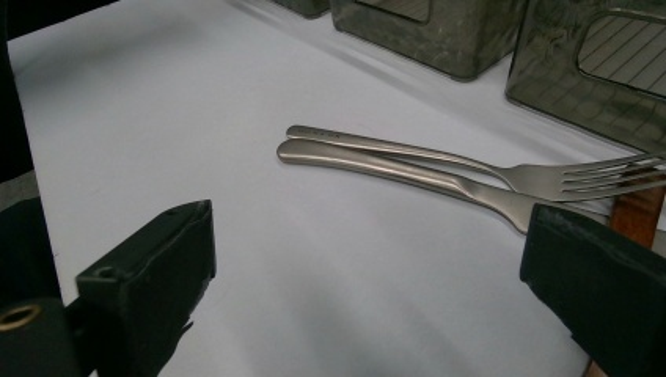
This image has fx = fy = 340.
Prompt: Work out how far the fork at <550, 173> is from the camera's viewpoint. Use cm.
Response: 16.7 centimetres

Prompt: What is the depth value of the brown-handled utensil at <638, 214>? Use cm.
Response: 14.1 centimetres

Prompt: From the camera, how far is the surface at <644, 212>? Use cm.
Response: 14.1 centimetres

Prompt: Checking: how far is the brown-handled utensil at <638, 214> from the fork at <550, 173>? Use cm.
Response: 3.7 centimetres

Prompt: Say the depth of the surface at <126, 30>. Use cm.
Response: 39.1 centimetres

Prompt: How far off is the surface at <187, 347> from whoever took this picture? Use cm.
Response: 14.2 centimetres

